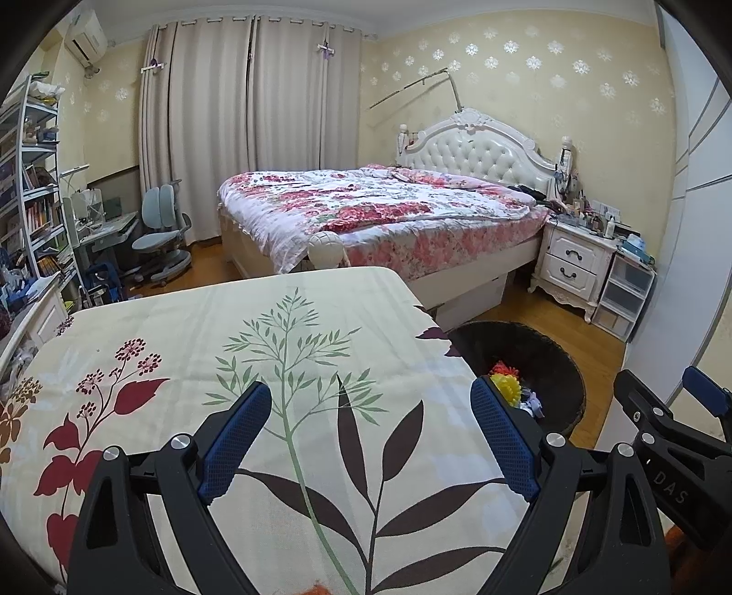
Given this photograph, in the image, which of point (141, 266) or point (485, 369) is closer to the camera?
point (485, 369)

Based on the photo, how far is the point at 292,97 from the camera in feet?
7.58

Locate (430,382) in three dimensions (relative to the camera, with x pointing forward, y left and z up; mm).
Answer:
(284, -66, -79)

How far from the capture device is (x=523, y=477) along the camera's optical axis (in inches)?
2.43

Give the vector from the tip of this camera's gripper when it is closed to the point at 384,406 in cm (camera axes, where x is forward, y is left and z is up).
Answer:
(12.4, -1.6, -5.9)

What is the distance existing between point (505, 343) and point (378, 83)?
3.65m

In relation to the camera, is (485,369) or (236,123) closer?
(485,369)

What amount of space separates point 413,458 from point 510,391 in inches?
10.31

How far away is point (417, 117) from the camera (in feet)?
8.25

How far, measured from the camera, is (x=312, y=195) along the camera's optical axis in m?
1.18

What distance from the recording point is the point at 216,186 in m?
2.33

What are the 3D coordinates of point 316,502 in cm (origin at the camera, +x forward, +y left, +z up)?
(17.0, 3.8, -14.4)

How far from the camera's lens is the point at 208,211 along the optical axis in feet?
7.89

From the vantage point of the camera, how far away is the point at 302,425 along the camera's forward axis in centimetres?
23.0

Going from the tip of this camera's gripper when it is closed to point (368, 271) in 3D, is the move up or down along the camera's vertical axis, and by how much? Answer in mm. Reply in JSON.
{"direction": "up", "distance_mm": 101}

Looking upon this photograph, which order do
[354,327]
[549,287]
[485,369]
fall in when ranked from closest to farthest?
1. [354,327]
2. [485,369]
3. [549,287]

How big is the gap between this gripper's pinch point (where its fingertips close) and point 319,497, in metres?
0.12

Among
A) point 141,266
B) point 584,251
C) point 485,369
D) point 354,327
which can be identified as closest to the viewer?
point 354,327

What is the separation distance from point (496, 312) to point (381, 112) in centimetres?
281.1

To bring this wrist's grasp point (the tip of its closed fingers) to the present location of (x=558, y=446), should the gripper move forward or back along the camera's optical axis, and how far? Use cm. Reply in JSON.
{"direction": "back", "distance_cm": 6.8}

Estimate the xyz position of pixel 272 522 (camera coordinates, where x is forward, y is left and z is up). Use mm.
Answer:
(150, 69, -155)

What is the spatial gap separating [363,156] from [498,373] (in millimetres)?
3403

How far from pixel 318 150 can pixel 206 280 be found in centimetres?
193.4

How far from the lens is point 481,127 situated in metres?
1.96

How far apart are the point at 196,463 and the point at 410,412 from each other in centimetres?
21.6

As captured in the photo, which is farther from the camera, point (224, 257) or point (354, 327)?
point (224, 257)

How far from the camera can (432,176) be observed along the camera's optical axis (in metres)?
1.81
